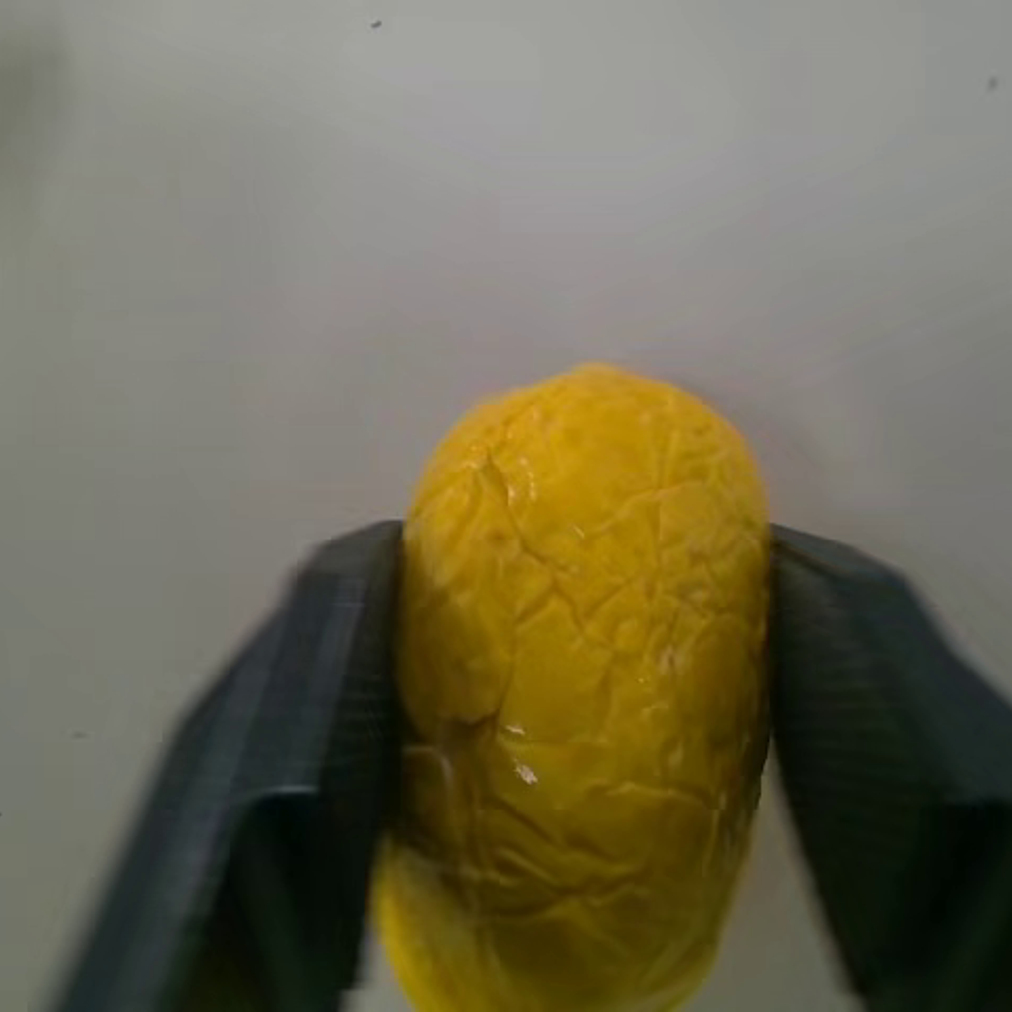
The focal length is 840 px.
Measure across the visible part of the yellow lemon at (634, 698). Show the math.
Physical size: about 3.5 cm
Opposite edges: (398, 680), (766, 708)
Apparent size = sqrt((766 - 398)^2 + (708 - 680)^2) = 369 px
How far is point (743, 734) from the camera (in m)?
0.077
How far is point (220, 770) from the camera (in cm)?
6.1
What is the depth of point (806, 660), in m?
0.075
